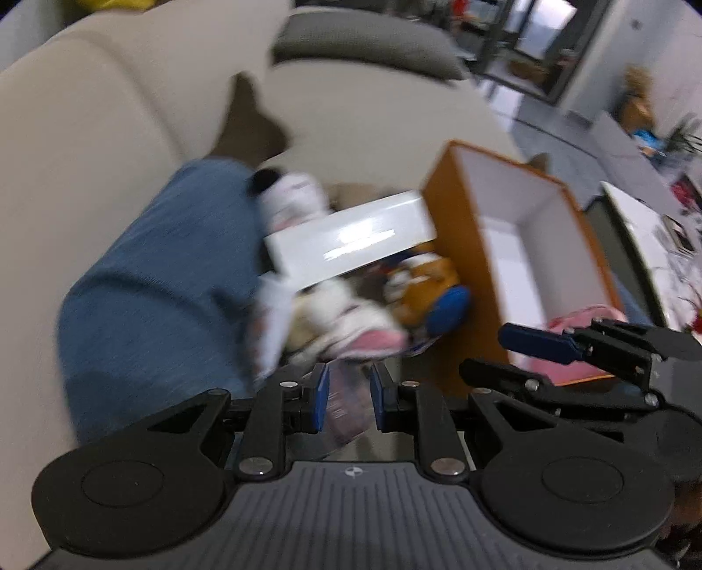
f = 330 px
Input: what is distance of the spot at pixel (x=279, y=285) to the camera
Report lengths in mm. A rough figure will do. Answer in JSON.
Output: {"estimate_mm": 268}
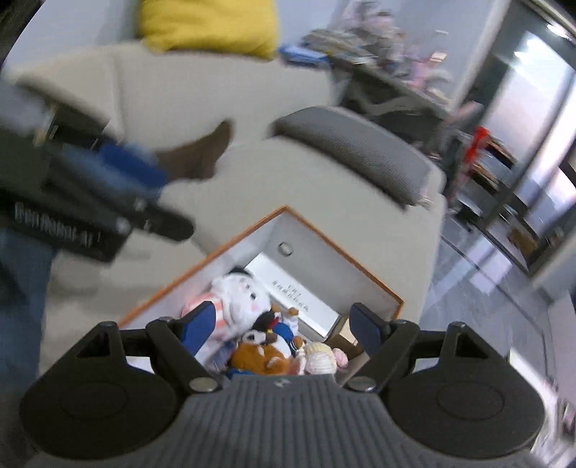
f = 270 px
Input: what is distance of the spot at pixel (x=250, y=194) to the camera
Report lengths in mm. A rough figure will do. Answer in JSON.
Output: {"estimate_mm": 540}
